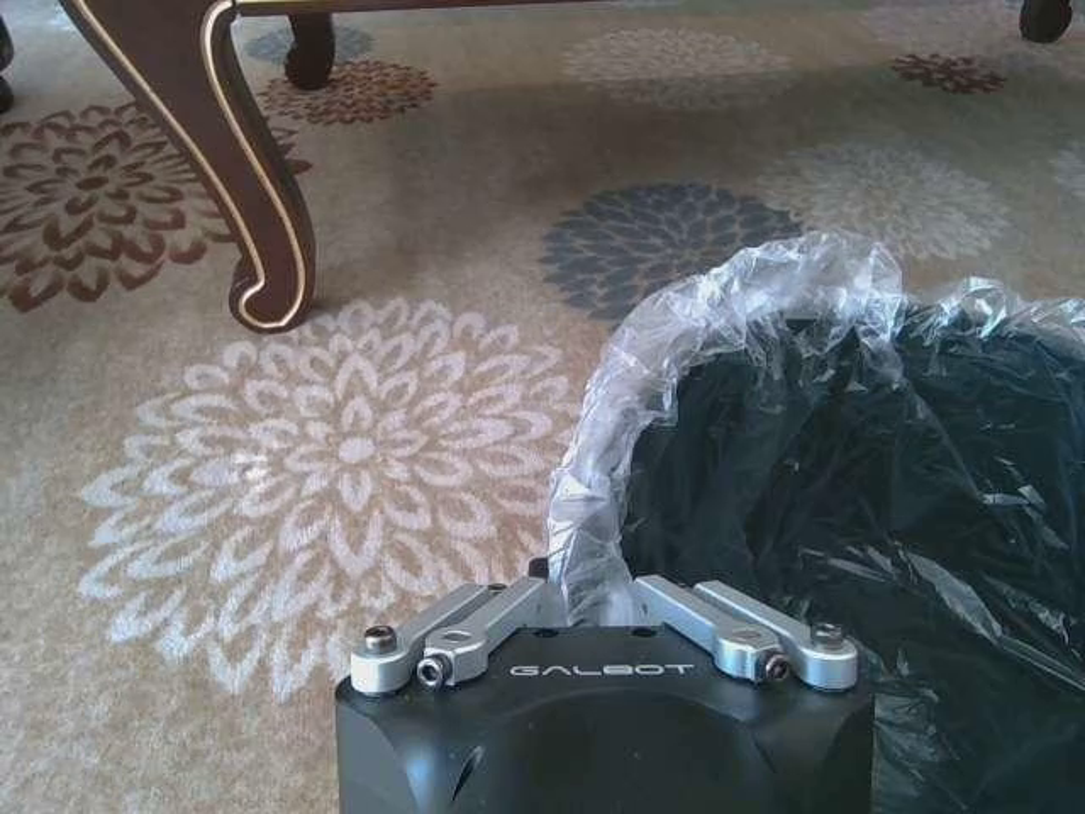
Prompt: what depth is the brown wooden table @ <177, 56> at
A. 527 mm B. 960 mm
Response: A. 527 mm

